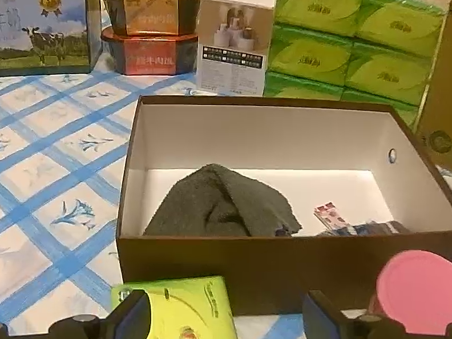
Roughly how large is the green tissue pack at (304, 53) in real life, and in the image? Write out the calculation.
Actual span ≈ 12.8 cm
Edges: (269, 46), (348, 63)
Span in pixels = √((348 - 269)² + (63 - 46)²) = 81 px
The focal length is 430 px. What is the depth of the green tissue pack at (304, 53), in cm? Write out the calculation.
Distance = focal length · actual span / span in pixels = 430 · 12.8 / 81 = 68.0 cm
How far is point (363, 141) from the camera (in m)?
0.58
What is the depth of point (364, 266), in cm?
37.9
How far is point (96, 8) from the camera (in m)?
0.79
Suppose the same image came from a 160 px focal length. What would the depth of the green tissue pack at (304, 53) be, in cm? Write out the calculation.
Distance = focal length · actual span / span in pixels = 160 · 12.8 / 81 = 25.3 cm
